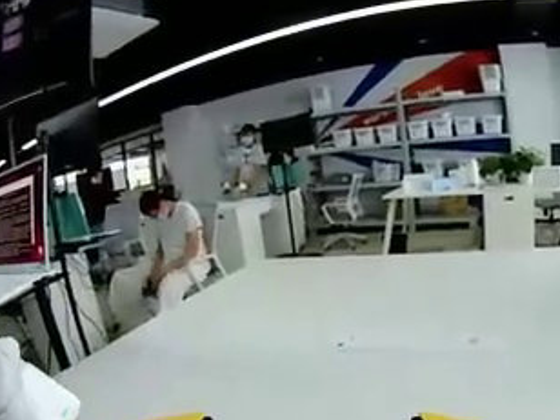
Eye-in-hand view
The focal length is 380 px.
Query: Estimate the distance that separates the spot at (373, 282) and the spot at (224, 193). I need it in metres. A rough figure will do.
Result: The real-world distance between the spot at (373, 282) and the spot at (224, 193) is approximately 5.2 m.
Query: the depth at the spot at (373, 282) (metres)? A rough figure will do.
Result: The spot at (373, 282) lies at roughly 0.9 m from the camera.
Query: Seen from the camera, which is farther off, the spot at (50, 315) or the spot at (422, 188)?
Result: Out of the spot at (50, 315) and the spot at (422, 188), the one further from the camera is the spot at (422, 188).
Query: Which has the larger depth value, the spot at (104, 42) or the spot at (199, 317)?
Result: Comparing how far the spot at (104, 42) and the spot at (199, 317) are from the camera, the farther is the spot at (104, 42).
Query: If I drew a straight line from the spot at (199, 317) to the spot at (50, 315), how long would it be (metres)? A rough figure will do.
Result: A straight line from the spot at (199, 317) to the spot at (50, 315) would be 0.4 m long.
Query: i need the depth for the spot at (273, 15)
I need it in metres. A rough figure will do.
Result: The depth of the spot at (273, 15) is 4.3 m.
Query: Measure the spot at (422, 188) to the spot at (273, 15), straight line. I need it in metres. A rough figure will do.
Result: In the real scene, the spot at (422, 188) and the spot at (273, 15) are separated by 2.7 m, point to point.
